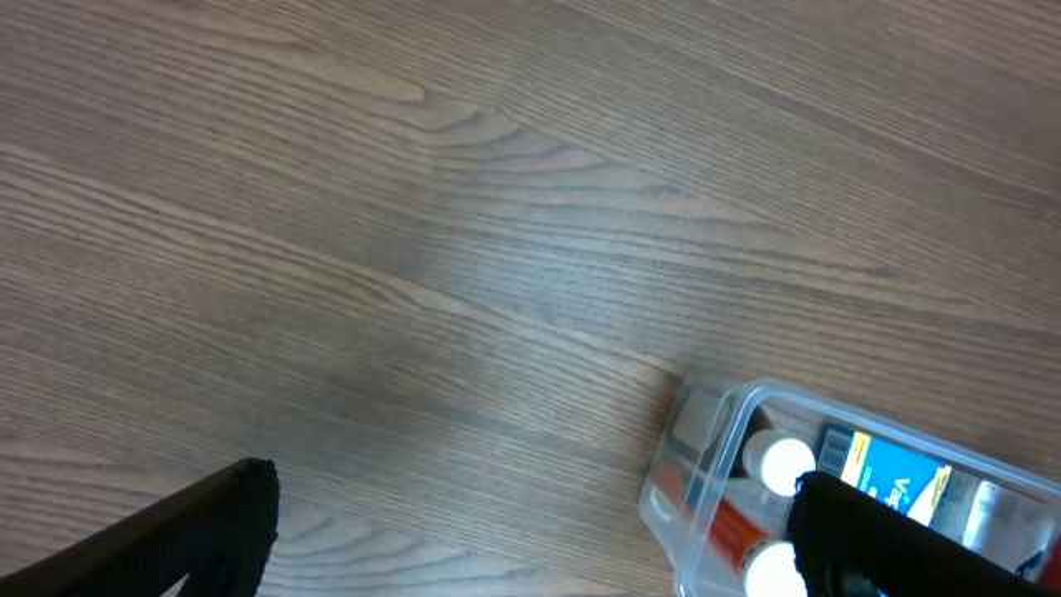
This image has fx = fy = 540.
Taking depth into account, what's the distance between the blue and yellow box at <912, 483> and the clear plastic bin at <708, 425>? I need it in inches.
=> 6.6 inches
